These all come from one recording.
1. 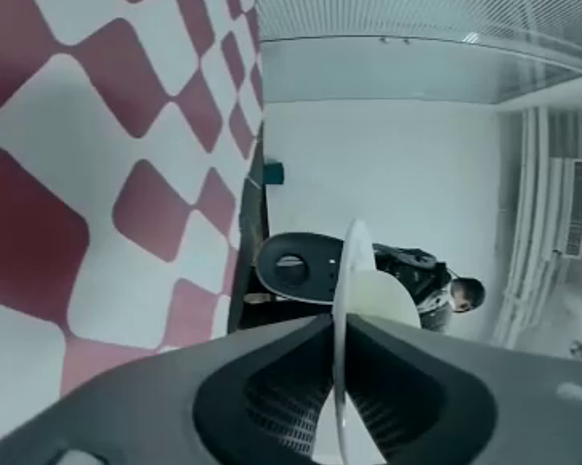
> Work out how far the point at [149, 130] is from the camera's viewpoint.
About 7.5 inches.
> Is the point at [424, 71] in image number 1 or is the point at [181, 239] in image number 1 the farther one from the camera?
The point at [424, 71] in image number 1.
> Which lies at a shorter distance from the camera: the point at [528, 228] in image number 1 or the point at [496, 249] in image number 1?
The point at [528, 228] in image number 1.
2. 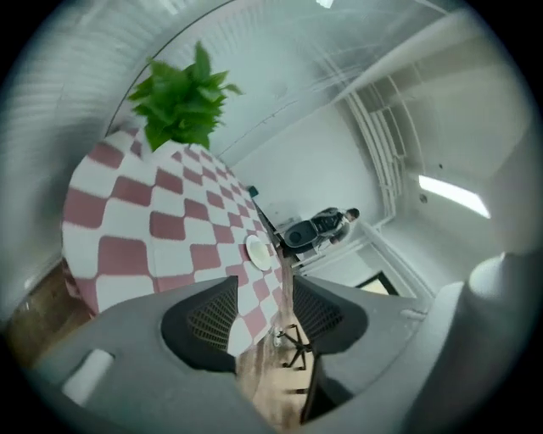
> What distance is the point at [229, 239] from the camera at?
About 16.3 inches.
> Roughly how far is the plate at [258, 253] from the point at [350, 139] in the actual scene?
About 119.1 inches.
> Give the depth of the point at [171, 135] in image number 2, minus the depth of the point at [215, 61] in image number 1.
-2.9 inches.
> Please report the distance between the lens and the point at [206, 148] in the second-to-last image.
About 11.1 inches.
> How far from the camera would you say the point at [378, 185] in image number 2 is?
About 101.5 inches.
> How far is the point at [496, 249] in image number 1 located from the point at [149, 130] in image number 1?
About 127.6 inches.
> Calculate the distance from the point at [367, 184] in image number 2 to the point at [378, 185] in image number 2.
About 14.2 inches.
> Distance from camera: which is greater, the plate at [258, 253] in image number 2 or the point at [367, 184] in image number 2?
The point at [367, 184] in image number 2.
